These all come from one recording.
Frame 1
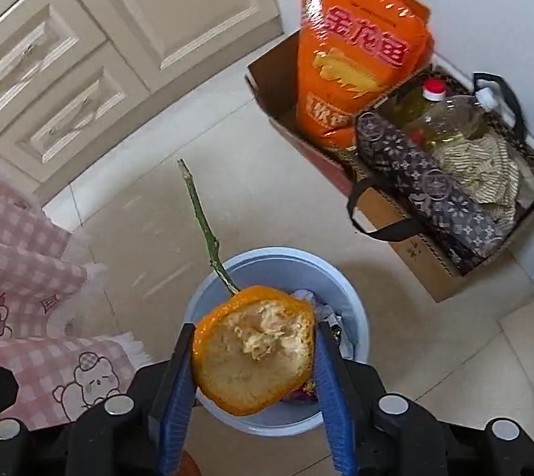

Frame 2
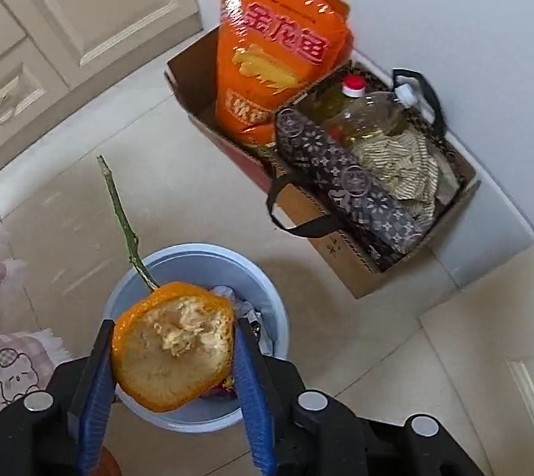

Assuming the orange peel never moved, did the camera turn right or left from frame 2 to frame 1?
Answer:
Left.
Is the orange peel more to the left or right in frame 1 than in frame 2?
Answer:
Right.
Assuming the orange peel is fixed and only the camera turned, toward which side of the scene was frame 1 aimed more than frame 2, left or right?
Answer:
Left.
